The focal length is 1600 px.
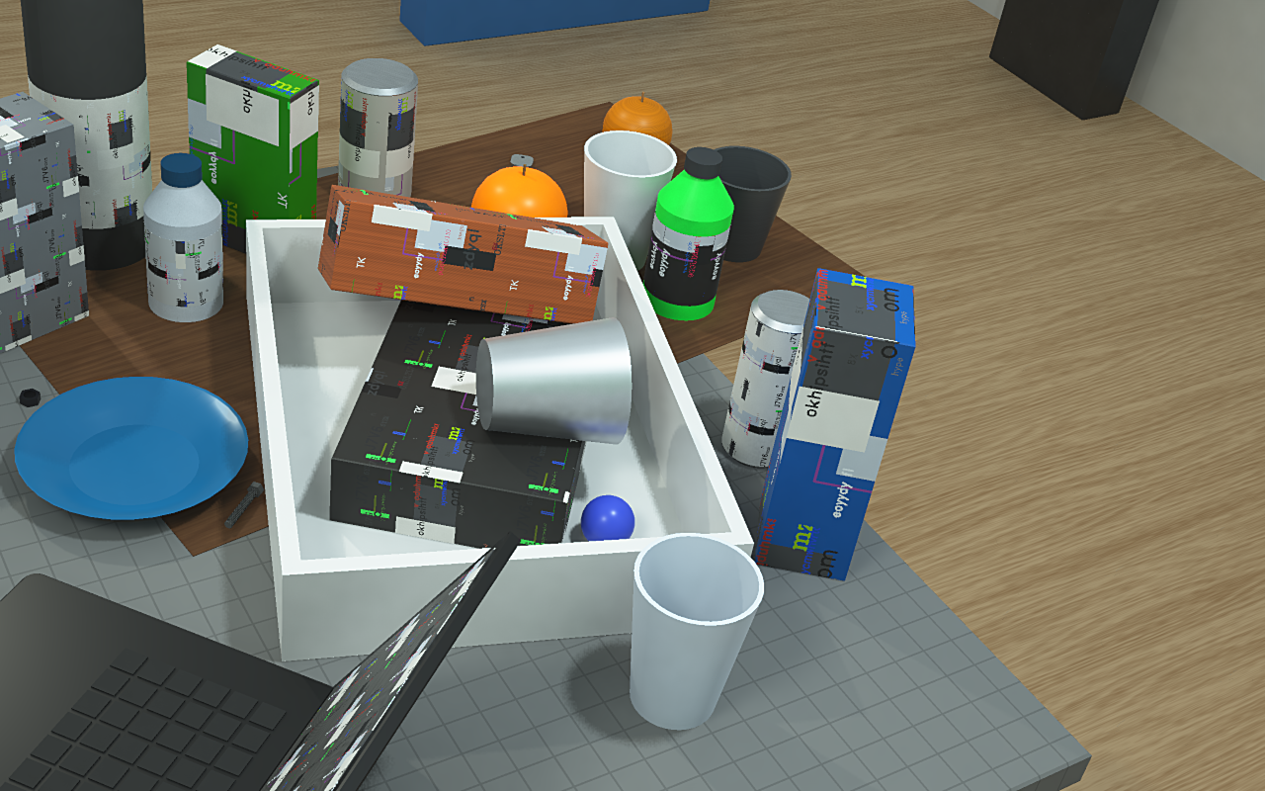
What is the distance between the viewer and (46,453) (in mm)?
1106

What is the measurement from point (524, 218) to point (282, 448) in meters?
0.306

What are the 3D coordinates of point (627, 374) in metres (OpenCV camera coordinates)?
(-0.004, -0.014, 1.088)

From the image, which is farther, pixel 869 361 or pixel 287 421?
pixel 287 421

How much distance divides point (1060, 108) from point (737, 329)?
9.484ft

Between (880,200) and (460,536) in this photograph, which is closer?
(460,536)

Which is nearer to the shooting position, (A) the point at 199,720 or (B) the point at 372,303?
(A) the point at 199,720

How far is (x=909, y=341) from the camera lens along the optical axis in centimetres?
101.3

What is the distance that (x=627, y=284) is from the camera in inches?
49.79

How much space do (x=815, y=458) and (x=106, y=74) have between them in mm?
608

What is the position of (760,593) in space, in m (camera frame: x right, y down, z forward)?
(0.077, 0.119, 0.958)

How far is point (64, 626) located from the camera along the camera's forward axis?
0.986m

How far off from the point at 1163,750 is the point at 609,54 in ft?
7.308

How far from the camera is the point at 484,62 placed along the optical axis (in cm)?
376.0

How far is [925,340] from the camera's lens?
10.105ft

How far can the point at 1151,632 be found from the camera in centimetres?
251.0

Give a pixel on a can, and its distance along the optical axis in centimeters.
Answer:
(378, 127), 137.9 centimeters

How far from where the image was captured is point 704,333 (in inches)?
53.32

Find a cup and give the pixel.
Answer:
[751, 202]
